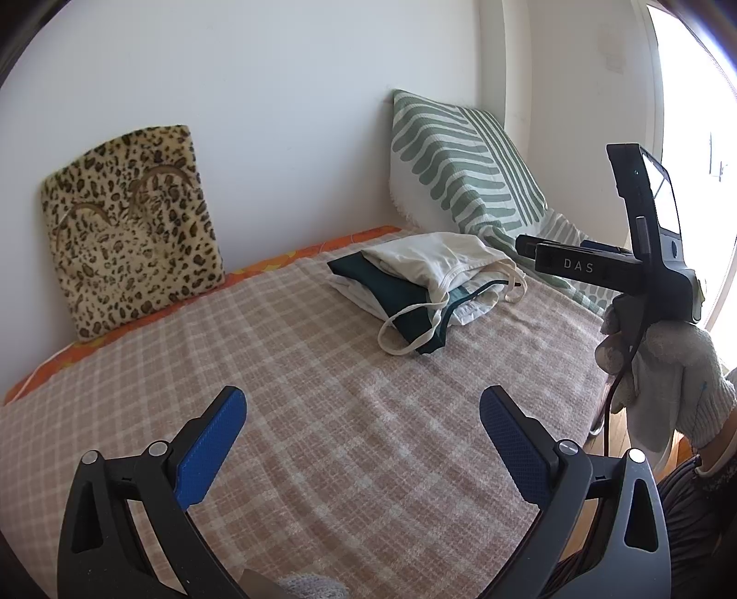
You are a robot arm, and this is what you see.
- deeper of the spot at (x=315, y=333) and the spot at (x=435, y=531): the spot at (x=315, y=333)
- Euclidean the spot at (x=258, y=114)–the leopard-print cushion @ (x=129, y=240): 13.7 inches
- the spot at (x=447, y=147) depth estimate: 22.7 inches
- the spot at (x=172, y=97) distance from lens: 12.9 inches
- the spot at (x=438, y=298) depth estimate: 12.4 inches
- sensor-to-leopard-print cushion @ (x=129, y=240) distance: 14.0 inches
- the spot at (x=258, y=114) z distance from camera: 17.9 inches
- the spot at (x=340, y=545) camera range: 6.0 inches
